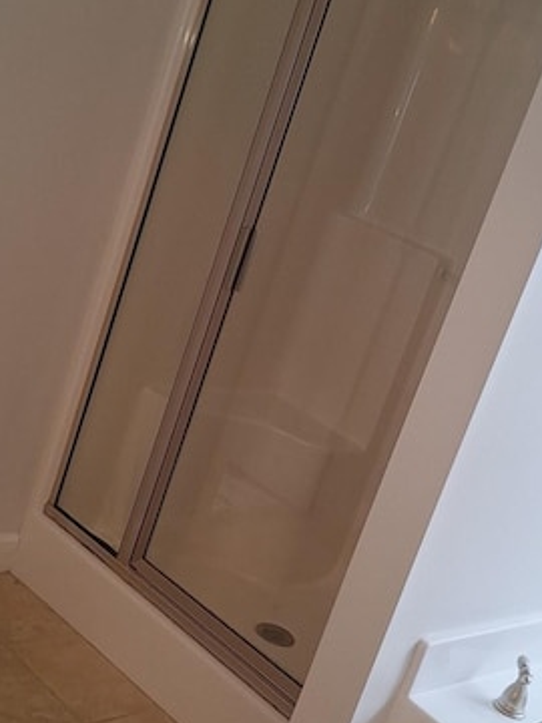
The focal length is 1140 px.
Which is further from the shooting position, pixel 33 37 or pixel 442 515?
pixel 33 37

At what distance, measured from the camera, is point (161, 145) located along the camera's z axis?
2.63 meters

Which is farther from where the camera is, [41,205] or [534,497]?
[41,205]

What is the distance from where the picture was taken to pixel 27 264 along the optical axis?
2584 mm

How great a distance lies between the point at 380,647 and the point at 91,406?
3.85 ft

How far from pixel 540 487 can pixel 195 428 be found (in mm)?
917

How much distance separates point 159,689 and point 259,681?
10.8 inches

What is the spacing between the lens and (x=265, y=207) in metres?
2.53

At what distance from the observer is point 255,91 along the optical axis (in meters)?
2.54

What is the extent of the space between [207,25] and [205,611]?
51.8 inches

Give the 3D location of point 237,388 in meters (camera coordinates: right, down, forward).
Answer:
(-0.08, 0.06, 2.62)

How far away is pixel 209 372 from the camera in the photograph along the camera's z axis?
261cm

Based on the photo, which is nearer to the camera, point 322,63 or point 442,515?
point 442,515

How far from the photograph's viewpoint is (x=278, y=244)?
8.40 ft

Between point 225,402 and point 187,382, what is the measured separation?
99mm

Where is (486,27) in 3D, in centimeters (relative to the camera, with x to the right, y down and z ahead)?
(44, -68, 235)

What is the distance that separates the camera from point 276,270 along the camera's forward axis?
2.57 metres

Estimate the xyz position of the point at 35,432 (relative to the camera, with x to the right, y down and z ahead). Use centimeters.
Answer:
(-58, 18, 279)

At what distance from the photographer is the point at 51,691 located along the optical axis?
2413mm

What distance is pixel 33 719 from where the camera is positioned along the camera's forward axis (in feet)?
7.53

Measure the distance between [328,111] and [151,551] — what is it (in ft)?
3.53
